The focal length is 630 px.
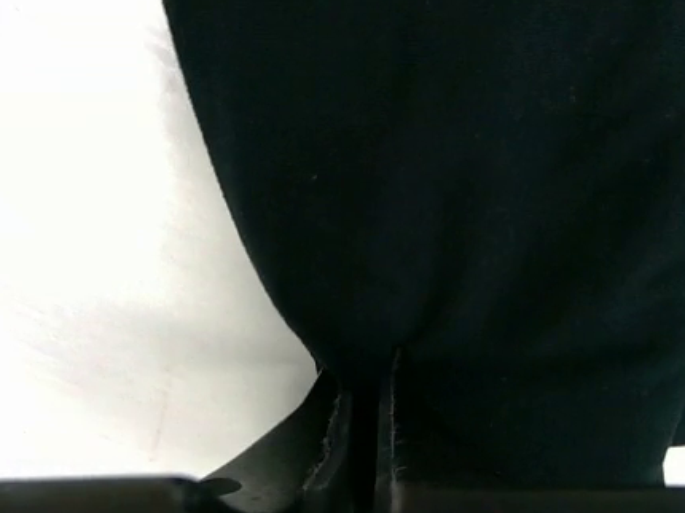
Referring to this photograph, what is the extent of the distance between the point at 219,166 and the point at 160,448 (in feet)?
0.25

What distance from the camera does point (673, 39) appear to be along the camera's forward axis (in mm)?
130

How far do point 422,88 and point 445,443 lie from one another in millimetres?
72

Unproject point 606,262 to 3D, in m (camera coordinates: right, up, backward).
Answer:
(0.061, -0.001, -0.142)

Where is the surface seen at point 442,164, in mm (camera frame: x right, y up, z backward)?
(21, 19, -132)

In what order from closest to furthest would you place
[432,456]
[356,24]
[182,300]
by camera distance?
[432,456]
[356,24]
[182,300]

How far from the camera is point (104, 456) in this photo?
0.516 ft

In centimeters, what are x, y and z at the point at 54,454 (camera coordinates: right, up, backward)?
(-6.9, -4.8, -15.5)

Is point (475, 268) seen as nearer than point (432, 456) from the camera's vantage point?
No

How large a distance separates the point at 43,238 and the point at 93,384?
3.7 cm

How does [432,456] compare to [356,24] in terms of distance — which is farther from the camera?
[356,24]

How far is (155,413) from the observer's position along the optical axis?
15.6cm

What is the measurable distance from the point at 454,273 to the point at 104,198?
77 mm

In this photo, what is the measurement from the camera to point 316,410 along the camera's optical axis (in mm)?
105

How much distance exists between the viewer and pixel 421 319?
141mm

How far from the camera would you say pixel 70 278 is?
0.465 ft

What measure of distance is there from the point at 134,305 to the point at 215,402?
3.2 cm

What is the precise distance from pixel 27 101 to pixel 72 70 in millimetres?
11

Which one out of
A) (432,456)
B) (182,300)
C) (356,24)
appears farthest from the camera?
(182,300)

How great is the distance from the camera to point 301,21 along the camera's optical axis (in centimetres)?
12.2

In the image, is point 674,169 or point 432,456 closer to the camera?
point 432,456

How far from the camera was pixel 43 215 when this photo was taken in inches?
5.38

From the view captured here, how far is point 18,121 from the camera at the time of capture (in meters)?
0.13
